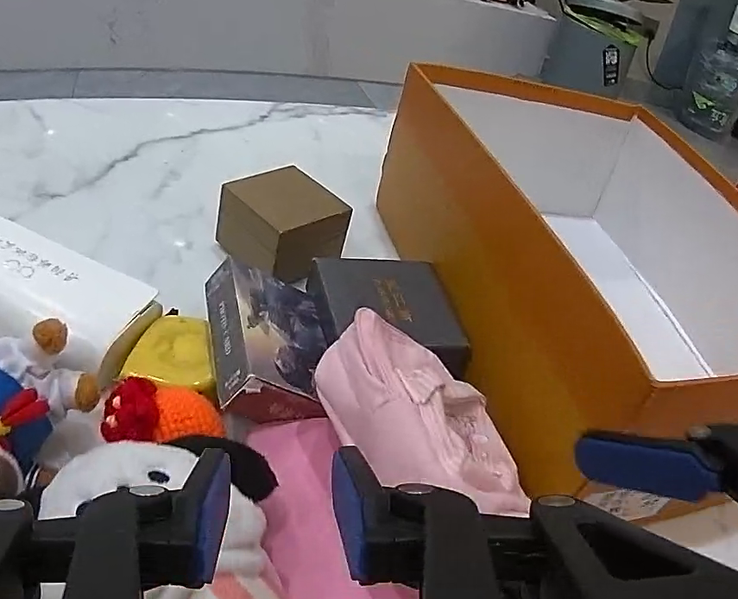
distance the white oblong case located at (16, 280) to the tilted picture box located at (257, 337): 13.0 centimeters
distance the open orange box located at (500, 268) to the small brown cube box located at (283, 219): 12.5 centimeters
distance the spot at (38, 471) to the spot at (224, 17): 154.6 centimeters
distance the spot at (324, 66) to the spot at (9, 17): 86.7 centimeters
